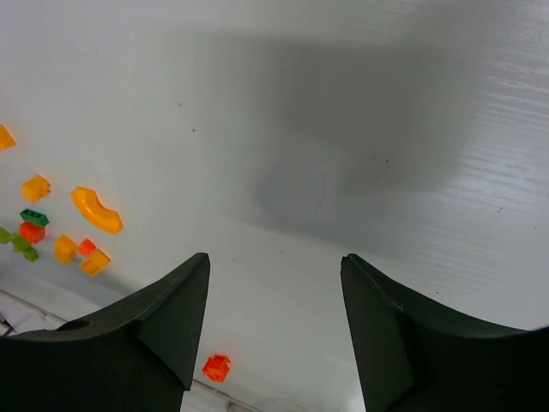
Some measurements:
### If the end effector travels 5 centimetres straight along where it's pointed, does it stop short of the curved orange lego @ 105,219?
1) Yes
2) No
1

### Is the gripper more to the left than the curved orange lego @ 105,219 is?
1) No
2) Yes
1

